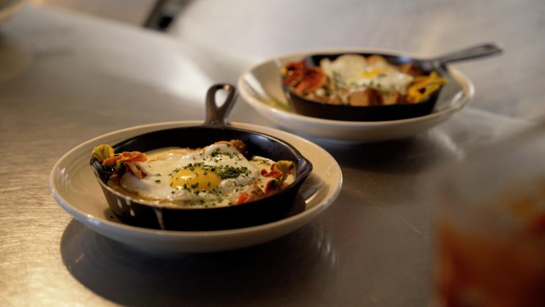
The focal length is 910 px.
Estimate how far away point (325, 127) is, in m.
0.857
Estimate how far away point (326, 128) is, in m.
0.859
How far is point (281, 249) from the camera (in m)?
0.691
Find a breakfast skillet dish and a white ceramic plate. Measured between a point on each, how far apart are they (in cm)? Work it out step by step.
Breakfast skillet dish: pixel (196, 174), depth ≈ 69.6 cm
White ceramic plate: pixel (101, 219), depth ≈ 64.0 cm
Difference in the image plane ≈ 6.9 cm
Depth difference = 69.6 - 64.0 = 5.6 cm
Total distance = √(difference in the image plane² + depth difference²) = √(6.9² + 5.6²) = 8.9 cm
